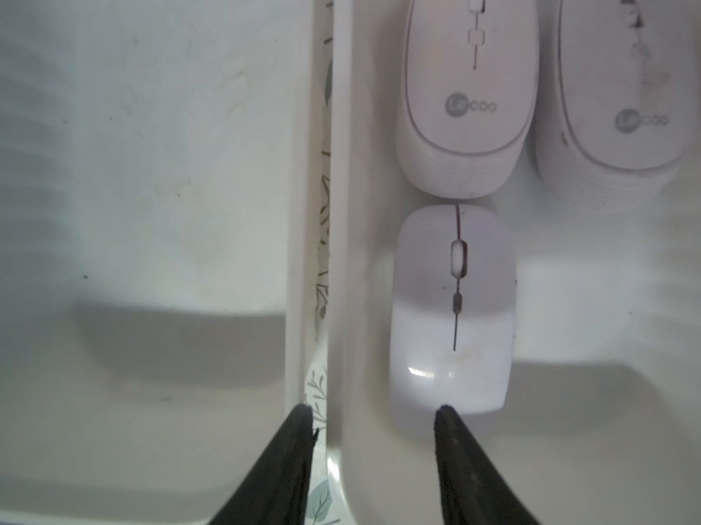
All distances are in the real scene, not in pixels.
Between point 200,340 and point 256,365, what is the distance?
0.115ft

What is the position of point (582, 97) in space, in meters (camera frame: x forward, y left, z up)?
(0.118, -0.100, 0.066)

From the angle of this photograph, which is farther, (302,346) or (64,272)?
(64,272)

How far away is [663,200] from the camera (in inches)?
5.35

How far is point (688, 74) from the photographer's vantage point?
112mm

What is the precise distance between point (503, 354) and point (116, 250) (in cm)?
20.8

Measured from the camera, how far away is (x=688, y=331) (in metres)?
0.129

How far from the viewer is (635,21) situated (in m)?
0.116

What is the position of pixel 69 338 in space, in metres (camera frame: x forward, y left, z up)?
(0.182, 0.159, -0.040)

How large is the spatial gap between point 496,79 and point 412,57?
0.119 ft

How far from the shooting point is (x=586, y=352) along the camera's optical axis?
0.482ft

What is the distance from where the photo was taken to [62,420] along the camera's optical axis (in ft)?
0.511

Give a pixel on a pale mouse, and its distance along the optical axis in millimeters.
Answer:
(452, 318), 121 millimeters

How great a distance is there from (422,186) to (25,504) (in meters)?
0.201

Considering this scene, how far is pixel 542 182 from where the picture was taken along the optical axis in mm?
145

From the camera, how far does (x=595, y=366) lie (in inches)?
5.77

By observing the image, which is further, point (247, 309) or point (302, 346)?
point (247, 309)
